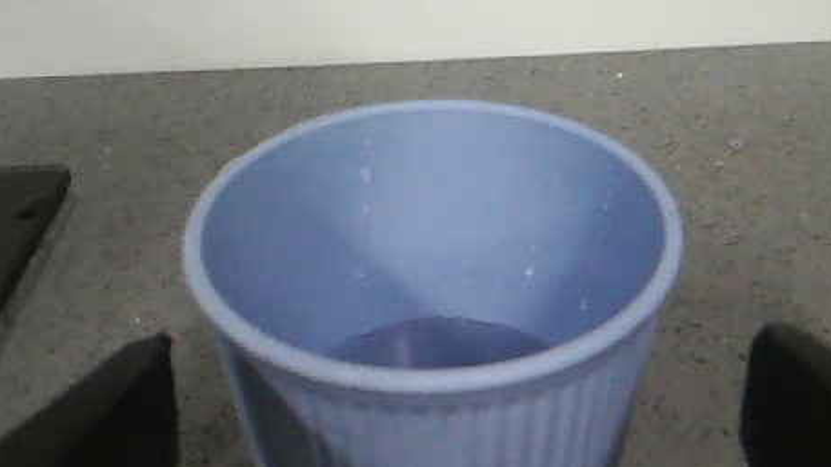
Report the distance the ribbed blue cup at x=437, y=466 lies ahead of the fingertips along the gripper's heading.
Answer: 0.007 meters.
